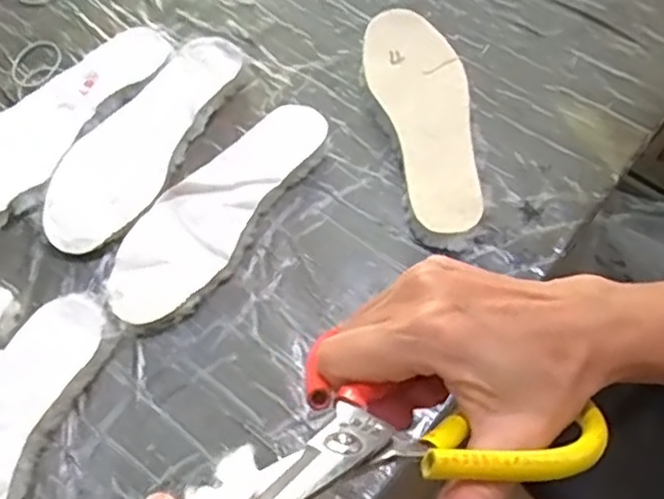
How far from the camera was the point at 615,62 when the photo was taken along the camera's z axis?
2.340 feet

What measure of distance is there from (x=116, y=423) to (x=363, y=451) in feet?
1.226

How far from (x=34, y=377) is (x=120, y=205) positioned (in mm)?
165

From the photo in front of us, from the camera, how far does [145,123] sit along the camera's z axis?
0.676m

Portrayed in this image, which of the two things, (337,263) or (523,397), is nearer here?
(523,397)

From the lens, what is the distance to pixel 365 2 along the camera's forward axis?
765 millimetres

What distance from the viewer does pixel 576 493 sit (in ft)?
4.121

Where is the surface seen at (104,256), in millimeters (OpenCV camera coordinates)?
(-195, 7, 619)

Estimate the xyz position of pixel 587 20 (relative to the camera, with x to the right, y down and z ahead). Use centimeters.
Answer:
(26.4, -23.5, 74.1)

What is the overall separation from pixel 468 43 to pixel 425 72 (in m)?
0.079

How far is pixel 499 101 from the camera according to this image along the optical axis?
693 millimetres

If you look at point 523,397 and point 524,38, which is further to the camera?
point 524,38

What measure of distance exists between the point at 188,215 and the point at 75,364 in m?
0.155

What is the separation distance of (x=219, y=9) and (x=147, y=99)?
0.465 ft

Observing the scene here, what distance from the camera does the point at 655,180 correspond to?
5.117ft

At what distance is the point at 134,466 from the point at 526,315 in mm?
369

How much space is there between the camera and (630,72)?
2.323ft

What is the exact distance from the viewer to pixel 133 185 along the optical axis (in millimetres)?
643

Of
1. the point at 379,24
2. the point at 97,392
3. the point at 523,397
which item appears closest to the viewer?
the point at 523,397

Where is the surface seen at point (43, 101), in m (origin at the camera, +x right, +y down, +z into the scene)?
(-0.269, -0.138, 0.686)

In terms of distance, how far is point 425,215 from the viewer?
0.618 m

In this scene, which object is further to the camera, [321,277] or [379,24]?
[379,24]

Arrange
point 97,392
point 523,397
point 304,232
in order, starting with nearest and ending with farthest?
1. point 523,397
2. point 97,392
3. point 304,232
